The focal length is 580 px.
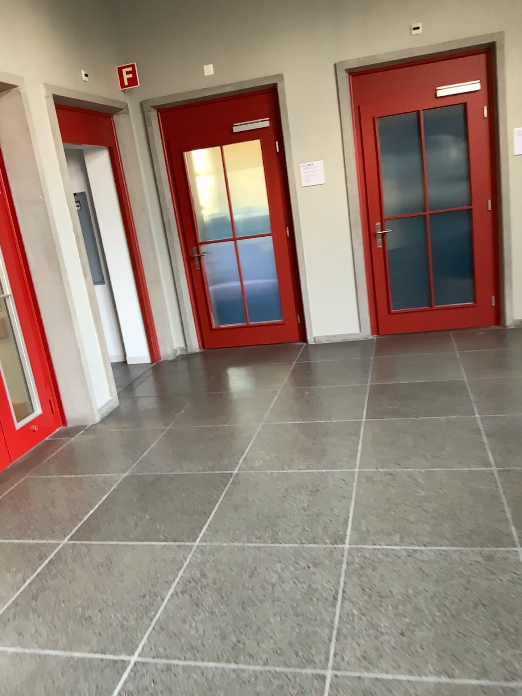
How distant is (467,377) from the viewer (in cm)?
423

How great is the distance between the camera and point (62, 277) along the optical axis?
4.20m

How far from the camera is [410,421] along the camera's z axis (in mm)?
3645

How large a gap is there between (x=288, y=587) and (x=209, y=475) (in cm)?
112

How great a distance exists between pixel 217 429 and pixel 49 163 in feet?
7.21

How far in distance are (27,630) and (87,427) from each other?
215cm

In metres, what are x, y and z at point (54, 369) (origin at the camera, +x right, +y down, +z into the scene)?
(-1.55, 0.18, 4.32)

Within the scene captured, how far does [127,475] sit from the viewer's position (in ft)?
11.3

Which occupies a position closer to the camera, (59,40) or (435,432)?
(435,432)

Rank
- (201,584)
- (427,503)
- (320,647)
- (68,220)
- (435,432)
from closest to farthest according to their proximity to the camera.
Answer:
(320,647) → (201,584) → (427,503) → (435,432) → (68,220)

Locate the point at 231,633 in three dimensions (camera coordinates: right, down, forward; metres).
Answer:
(-0.11, 1.03, 2.08)

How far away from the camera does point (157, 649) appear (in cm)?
206

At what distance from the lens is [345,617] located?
2088 millimetres

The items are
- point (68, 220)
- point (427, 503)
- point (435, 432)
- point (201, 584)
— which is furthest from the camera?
point (68, 220)

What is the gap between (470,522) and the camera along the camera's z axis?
254 centimetres

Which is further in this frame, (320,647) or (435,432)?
(435,432)

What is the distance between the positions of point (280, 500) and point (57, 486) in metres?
1.39

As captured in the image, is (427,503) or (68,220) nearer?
(427,503)

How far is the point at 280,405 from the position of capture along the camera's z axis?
13.9 ft

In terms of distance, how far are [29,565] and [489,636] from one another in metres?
1.97

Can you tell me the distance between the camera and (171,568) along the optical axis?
2500 mm

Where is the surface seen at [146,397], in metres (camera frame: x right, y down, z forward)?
(-0.95, 0.42, 4.80)

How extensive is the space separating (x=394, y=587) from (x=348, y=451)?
1.20 metres
